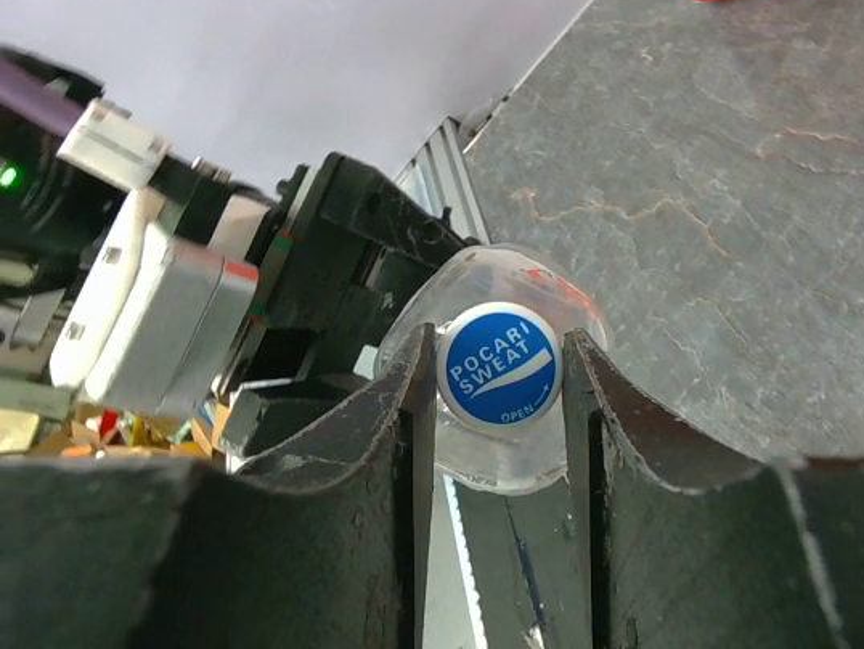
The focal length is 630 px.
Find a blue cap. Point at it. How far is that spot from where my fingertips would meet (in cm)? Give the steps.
Where the fingertips would meet: at (502, 340), depth ≈ 14.9 cm
Blue cap: at (498, 367), depth ≈ 14.0 cm
Ahead = object depth - fingertip depth = 14.0 - 14.9 = -0.9 cm
Right of the fingertips ≈ -0.1 cm
Down from the fingertips ≈ 0.5 cm
Total distance = √(ahead² + right² + down²) = √((-0.9)² + (-0.1)² + 0.5²) = 1.0 cm
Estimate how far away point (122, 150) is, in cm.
14.2
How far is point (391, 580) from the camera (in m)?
0.089
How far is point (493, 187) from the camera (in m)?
0.664
